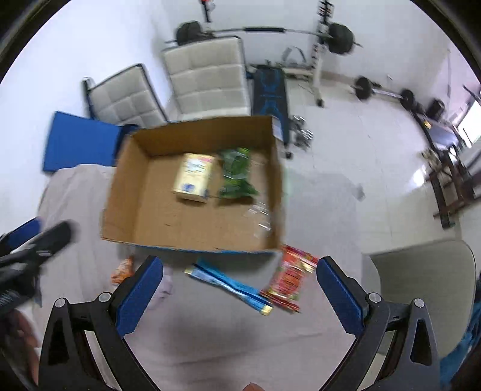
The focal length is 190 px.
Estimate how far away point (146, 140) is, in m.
0.373
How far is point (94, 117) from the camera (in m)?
0.708
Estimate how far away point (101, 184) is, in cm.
43.3
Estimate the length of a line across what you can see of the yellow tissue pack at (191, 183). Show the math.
True size ≈ 9.4 cm
Edge pixels: (188, 199), (198, 154)
Size in the image = √((198 - 188)² + (199 - 154)²) = 46 px
